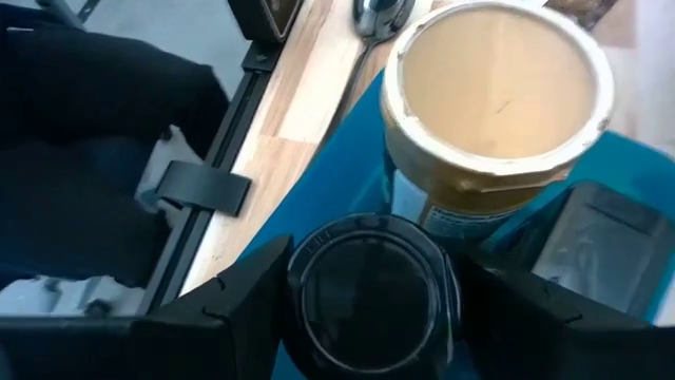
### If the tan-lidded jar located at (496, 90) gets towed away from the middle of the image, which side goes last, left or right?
Left

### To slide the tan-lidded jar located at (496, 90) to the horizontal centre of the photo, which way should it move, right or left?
Left

